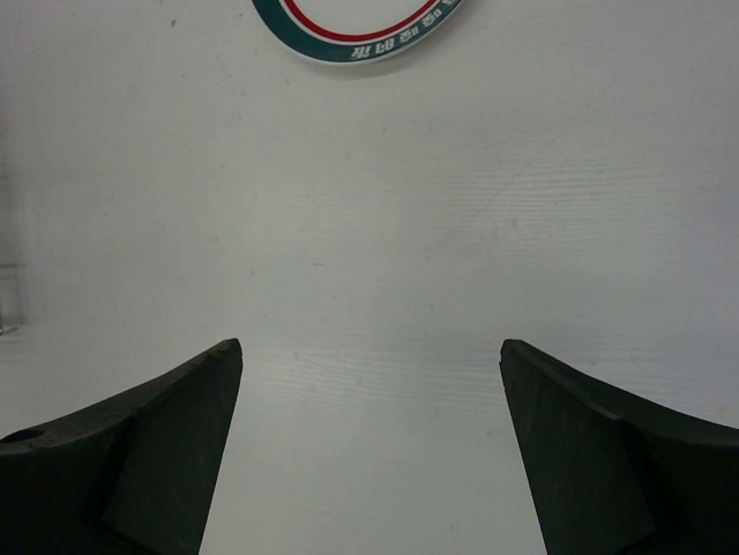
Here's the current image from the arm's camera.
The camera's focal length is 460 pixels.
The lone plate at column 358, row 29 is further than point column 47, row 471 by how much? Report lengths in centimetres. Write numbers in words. Twenty-seven centimetres
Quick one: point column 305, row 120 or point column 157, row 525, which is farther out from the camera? Point column 305, row 120
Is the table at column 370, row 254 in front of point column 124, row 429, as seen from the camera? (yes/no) No
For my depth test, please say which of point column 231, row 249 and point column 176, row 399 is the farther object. Point column 231, row 249
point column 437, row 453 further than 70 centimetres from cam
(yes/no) No
